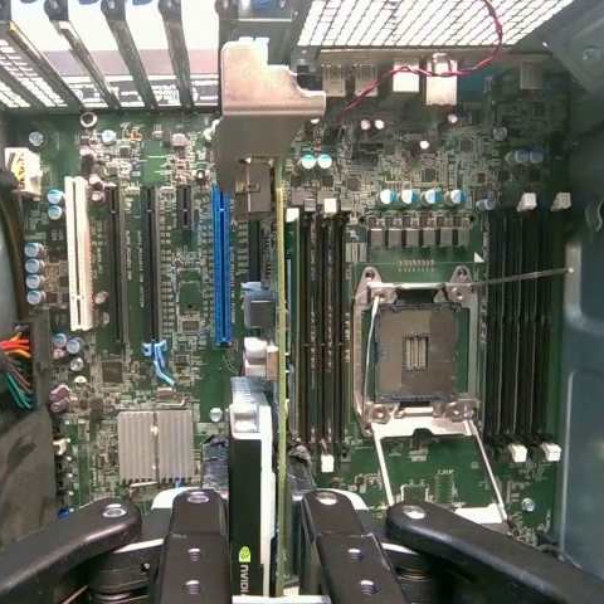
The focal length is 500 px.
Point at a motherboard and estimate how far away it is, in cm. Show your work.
Pixel: (408, 191)
Edges: (31, 300), (559, 306)
Apparent span = √((559 - 31)² + (306 - 300)²) = 528 px
Real span ≈ 31.6 cm
Distance from the camera = focal length × real span / apparent span = 500 × 31.6 / 528 = 29.9 cm
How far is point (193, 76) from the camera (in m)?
0.238
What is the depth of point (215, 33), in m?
0.194
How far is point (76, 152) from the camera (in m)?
0.285
